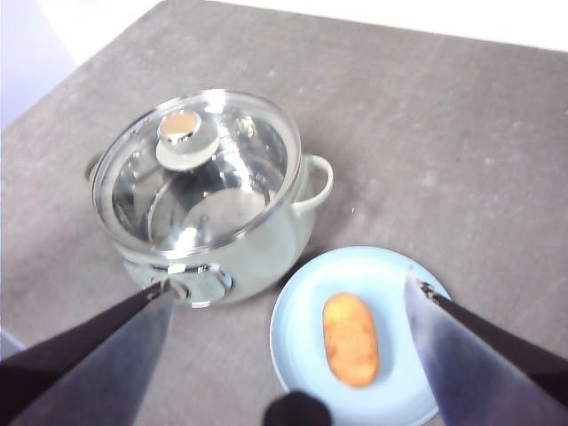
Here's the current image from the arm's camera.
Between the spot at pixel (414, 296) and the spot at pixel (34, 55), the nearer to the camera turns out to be the spot at pixel (414, 296).
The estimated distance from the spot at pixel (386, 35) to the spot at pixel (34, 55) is 1263 millimetres.
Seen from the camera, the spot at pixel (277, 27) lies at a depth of 851 millimetres.
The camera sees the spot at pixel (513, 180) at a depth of 531 millimetres.
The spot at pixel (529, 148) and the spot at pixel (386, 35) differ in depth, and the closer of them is the spot at pixel (529, 148).
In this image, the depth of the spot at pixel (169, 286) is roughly 384 millimetres.
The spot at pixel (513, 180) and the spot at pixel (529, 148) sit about 65 millimetres from each other.
